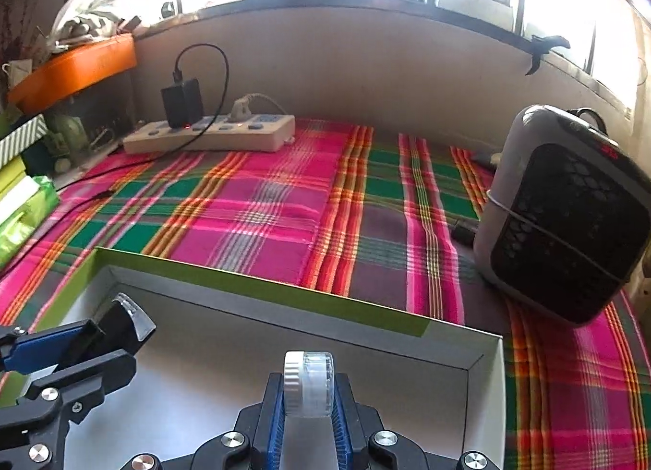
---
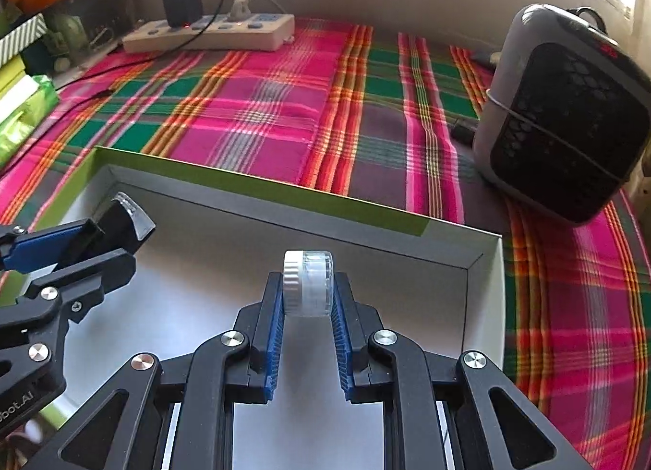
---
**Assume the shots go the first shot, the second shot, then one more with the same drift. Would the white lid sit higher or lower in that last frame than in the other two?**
Higher.

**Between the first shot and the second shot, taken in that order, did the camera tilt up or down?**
Down.

